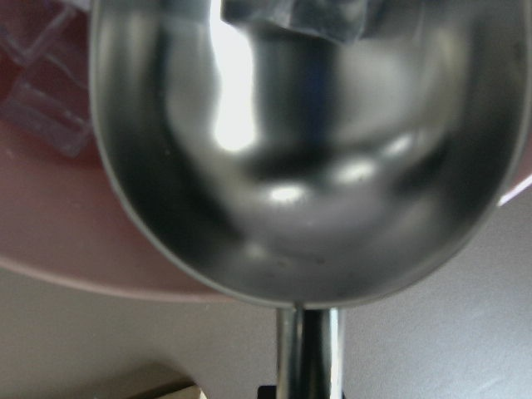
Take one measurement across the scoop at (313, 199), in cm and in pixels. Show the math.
Physical size ≈ 9.3 cm
Edge pixels: (120, 199), (497, 199)
Size in pixels = 497 − 120 = 377 px
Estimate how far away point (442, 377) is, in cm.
24.9
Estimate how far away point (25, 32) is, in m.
0.106
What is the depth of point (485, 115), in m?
0.100
